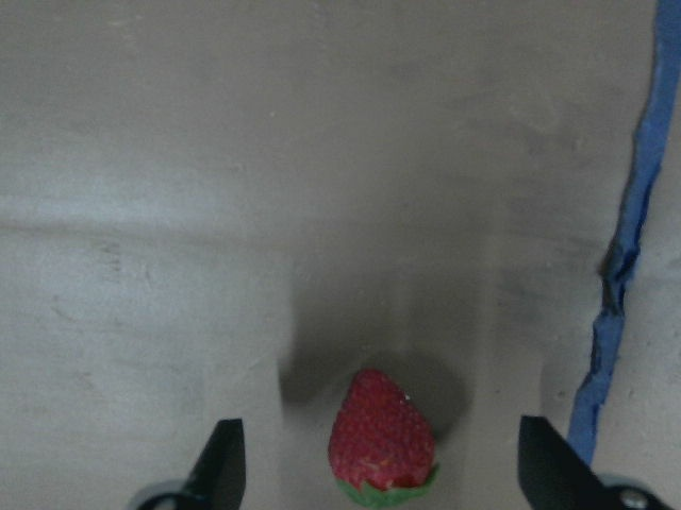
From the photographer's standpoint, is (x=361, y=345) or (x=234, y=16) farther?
(x=361, y=345)

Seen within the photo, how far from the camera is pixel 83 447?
0.168 m

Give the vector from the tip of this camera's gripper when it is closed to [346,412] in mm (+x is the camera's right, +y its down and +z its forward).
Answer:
(-11, -12, -15)

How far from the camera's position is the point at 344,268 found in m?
0.151

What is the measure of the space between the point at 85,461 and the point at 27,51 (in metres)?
0.132

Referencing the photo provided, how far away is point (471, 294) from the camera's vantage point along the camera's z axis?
5.97 inches

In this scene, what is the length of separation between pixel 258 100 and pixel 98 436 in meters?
0.124

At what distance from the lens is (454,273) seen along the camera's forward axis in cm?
15.0

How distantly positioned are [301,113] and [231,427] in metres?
0.092

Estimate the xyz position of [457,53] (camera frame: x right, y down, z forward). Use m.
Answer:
(0.031, -0.056, 0.135)

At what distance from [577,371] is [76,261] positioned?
6.33 inches

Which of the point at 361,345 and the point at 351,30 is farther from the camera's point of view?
the point at 361,345

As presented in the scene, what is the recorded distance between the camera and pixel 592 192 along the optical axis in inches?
5.63

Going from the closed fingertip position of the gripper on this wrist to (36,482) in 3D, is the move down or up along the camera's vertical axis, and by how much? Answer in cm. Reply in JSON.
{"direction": "down", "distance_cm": 2.2}

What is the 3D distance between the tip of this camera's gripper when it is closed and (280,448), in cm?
3.4

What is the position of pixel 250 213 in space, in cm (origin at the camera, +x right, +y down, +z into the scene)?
(-2.7, -1.3, 14.7)

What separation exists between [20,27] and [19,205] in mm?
51

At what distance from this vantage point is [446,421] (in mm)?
163

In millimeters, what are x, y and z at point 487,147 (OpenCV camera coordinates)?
(42, -31, 141)

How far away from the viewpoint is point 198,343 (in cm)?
15.8

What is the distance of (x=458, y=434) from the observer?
16.4 cm

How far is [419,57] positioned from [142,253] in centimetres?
10.0

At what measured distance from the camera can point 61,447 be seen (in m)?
0.169

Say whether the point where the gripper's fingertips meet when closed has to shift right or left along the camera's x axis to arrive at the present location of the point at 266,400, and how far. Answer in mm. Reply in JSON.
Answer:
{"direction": "left", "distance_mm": 37}
